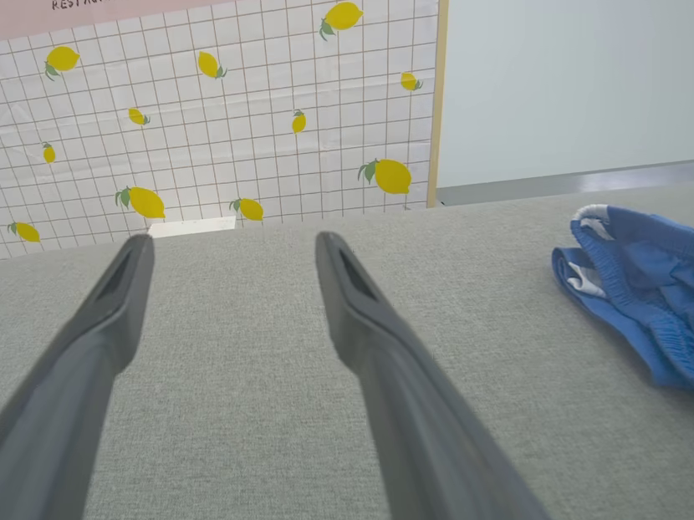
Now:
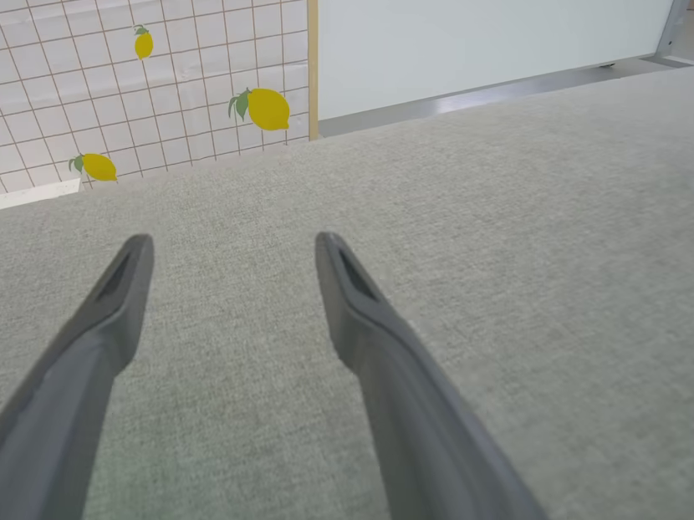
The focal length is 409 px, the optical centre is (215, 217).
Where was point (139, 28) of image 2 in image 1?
[297, 112]
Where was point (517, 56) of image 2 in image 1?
[649, 142]
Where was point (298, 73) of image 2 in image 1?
[421, 149]
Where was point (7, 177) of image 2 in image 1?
[185, 209]
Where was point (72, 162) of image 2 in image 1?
[232, 203]
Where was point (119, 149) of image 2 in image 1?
[268, 197]
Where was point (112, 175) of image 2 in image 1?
[259, 217]
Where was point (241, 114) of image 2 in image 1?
[368, 178]
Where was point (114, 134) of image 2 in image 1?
[266, 185]
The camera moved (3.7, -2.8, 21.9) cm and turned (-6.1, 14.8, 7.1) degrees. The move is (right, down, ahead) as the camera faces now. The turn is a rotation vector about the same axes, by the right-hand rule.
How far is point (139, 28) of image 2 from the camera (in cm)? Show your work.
Same point in image 1: (297, 112)
Lens distortion: small
Corrected for the turn = (297, 112) rotated by (6.1, -14.8, -7.1) degrees = (175, 63)
Parallax in x = 175 − 139 = 36 px
Pixels from centre = 175 − 215 = -40 px
Depth = (focal length × move right − pixels from centre × move ahead) ÷ parallax = (409 × 3.7 − (-40) × 21.9) ÷ 36 = (1513.3 − (-876)) ÷ 36 = 2389.3 ÷ 36 = 66.4 cm
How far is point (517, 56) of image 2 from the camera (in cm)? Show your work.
Same point in image 1: (649, 142)
Lens distortion: too large to triangulate
Depth ≈ 101.9 cm
